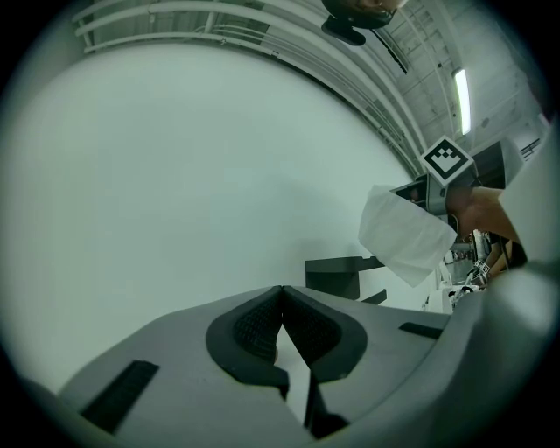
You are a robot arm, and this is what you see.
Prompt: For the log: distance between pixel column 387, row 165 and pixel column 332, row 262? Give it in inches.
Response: 45.8

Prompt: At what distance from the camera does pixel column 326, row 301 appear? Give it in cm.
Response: 7.5

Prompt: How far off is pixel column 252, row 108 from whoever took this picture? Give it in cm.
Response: 31.4

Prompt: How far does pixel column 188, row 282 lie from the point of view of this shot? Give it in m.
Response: 0.150

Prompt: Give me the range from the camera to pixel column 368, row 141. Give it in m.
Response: 0.821

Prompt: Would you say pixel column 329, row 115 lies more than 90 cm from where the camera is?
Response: no

